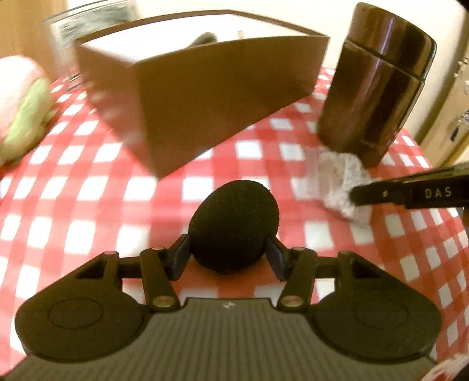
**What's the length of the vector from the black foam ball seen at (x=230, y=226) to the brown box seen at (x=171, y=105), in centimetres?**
10.1 centimetres

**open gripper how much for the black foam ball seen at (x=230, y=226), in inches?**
2.0 inches

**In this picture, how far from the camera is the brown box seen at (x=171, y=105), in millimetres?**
157 millimetres

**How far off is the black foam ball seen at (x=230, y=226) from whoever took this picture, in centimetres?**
13.4 centimetres

